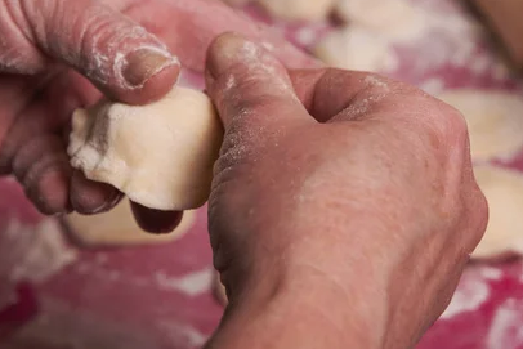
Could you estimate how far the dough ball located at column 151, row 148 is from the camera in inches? The depth is 21.0 in.
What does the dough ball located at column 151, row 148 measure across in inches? Close to 1.7 in.
